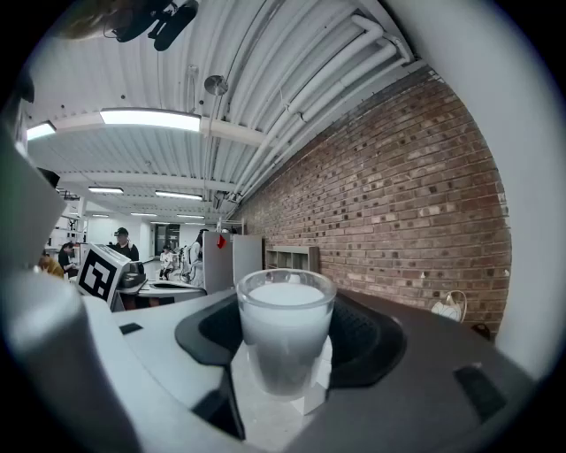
1. What's the distance between the point at (288, 220) and the cup seen at (285, 336) in meters?
It comes to 1.68m.
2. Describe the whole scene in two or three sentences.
A wide fisheye view shows a pale, translucent cup in the foreground, close to the dark parts of a gripper. Behind it is a large room with people and equipment on the left and a brick wall on the right. Pipes and long bright lights run along the white ceiling.
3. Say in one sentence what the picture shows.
A fisheye view from a gripper shows a whitish, translucent cup close to the camera, with a large indoor workspace behind it.
4. camera distance: the point at (332, 128) less than the cup seen at (285, 336)? True or false?
False.
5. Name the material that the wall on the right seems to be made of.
Reddish-brown brick
